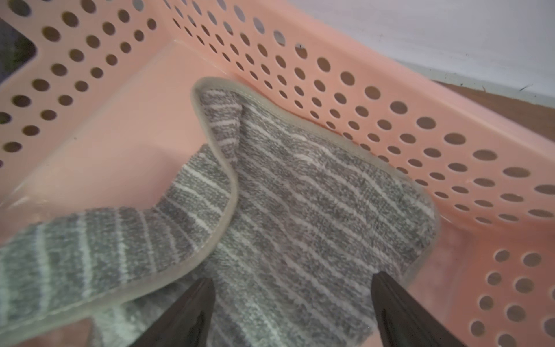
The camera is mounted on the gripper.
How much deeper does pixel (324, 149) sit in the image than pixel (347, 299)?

2.8 cm

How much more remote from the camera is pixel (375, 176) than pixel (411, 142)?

2.0 cm

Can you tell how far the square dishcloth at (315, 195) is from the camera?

13.4 cm

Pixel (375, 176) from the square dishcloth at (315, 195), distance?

4.2 cm

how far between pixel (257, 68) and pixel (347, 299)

15.5 cm

